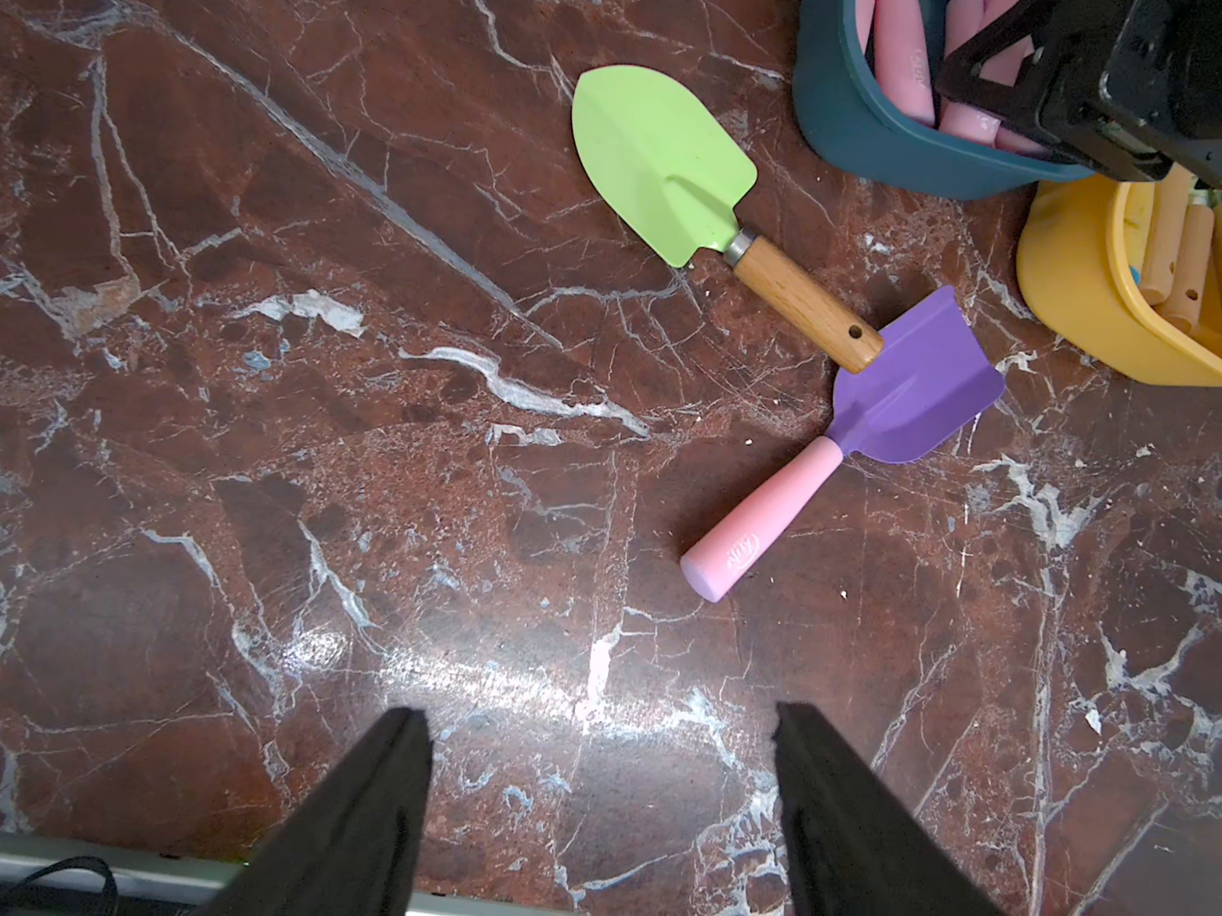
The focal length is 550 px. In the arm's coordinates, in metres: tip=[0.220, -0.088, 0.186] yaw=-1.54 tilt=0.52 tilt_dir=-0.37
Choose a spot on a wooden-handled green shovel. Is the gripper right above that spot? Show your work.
Wooden-handled green shovel: pixel (664, 163)
Going straight down, the gripper lands at: (518, 537)
Offset right in the image ~ 0.074 m
Offset up in the image ~ 0.177 m
Image right, in the arm's axes = (cos(yaw), sin(yaw)) = (cos(-1.54), sin(-1.54)) = (0.031, -1.000)
Image up, in the arm's axes = (-sin(yaw), cos(yaw)) = (1.000, 0.031)
Move = offset right * image right + offset up * image up = 0.074 * (0.031, -1.000) + 0.177 * (1.000, 0.031) = (0.179, -0.069) m
Goal = tip + move = (0.220, -0.088) + (0.179, -0.069) = (0.399, -0.157) m
Distance to move = sqrt(0.179**2 + (-0.069)**2) = 0.192 m
Lined up (within 0.02 m)? 0.192 >= 0.02, so no
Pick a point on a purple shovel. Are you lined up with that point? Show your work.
Purple shovel: pixel (898, 408)
Going straight down, the gripper lands at: (518, 537)
Offset right in the image ~ 0.208 m
Offset up in the image ~ 0.061 m
Image right, in the arm's axes = (cos(yaw), sin(yaw)) = (cos(-1.54), sin(-1.54)) = (0.031, -1.000)
Image up, in the arm's axes = (-sin(yaw), cos(yaw)) = (1.000, 0.031)
Move = offset right * image right + offset up * image up = 0.208 * (0.031, -1.000) + 0.061 * (1.000, 0.031) = (0.067, -0.206) m
Goal = tip + move = (0.220, -0.088) + (0.067, -0.206) = (0.287, -0.294) m
Distance to move = sqrt(0.067**2 + (-0.206)**2) = 0.217 m
Lined up (within 0.02 m)? 0.217 >= 0.02, so no
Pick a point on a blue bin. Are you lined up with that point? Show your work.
Blue bin: pixel (855, 126)
Going straight down, the gripper lands at: (518, 537)
Offset right in the image ~ 0.155 m
Offset up in the image ~ 0.184 m
Image right, in the arm's axes = (cos(yaw), sin(yaw)) = (cos(-1.54), sin(-1.54)) = (0.031, -1.000)
Image up, in the arm's axes = (-sin(yaw), cos(yaw)) = (1.000, 0.031)
Move = offset right * image right + offset up * image up = 0.155 * (0.031, -1.000) + 0.184 * (1.000, 0.031) = (0.189, -0.149) m
Goal = tip + move = (0.220, -0.088) + (0.189, -0.149) = (0.409, -0.237) m
Distance to move = sqrt(0.189**2 + (-0.149)**2) = 0.241 m
Lined up (within 0.02 m)? 0.241 >= 0.02, so no
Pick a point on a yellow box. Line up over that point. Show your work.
Yellow box: pixel (1072, 265)
Going straight down, the gripper lands at: (518, 537)
Offset right in the image ~ 0.282 m
Offset up in the image ~ 0.129 m
Image right, in the arm's axes = (cos(yaw), sin(yaw)) = (cos(-1.54), sin(-1.54)) = (0.031, -1.000)
Image up, in the arm's axes = (-sin(yaw), cos(yaw)) = (1.000, 0.031)
Move = offset right * image right + offset up * image up = 0.282 * (0.031, -1.000) + 0.129 * (1.000, 0.031) = (0.138, -0.278) m
Goal = tip + move = (0.220, -0.088) + (0.138, -0.278) = (0.358, -0.366) m
Distance to move = sqrt(0.138**2 + (-0.278)**2) = 0.310 m
Lined up before the move (within 0.02 m)? 0.310 >= 0.02, so no
